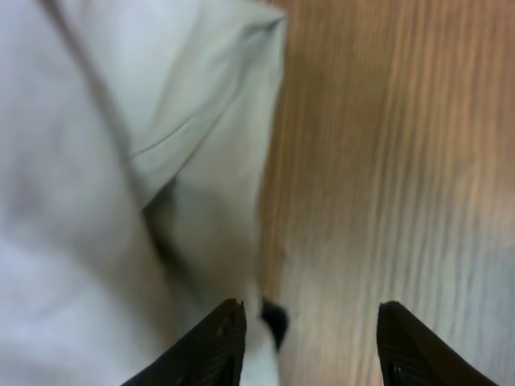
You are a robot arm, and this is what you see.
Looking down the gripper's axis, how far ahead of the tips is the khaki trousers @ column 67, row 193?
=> 10.6 centimeters or so.
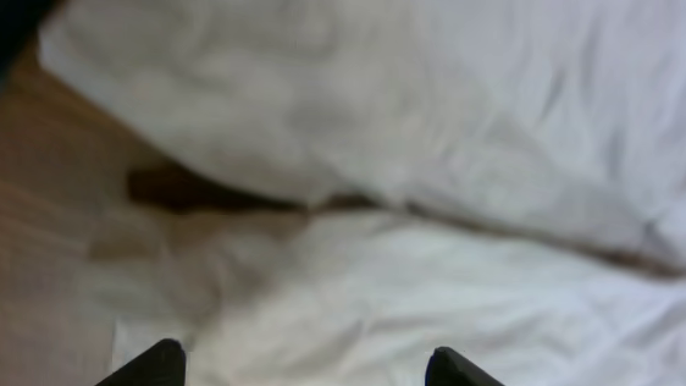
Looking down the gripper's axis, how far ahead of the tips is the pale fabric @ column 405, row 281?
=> 10.2 centimeters or so.
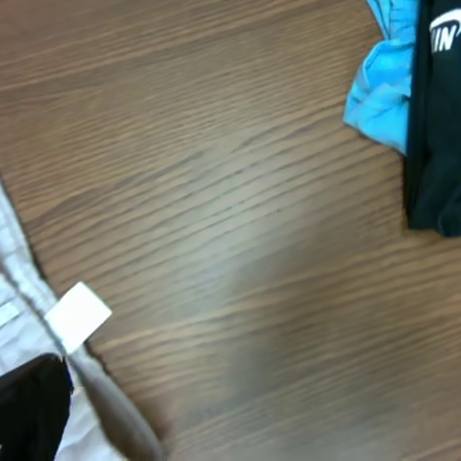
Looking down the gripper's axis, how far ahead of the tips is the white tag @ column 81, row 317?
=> 20.3 centimeters or so.
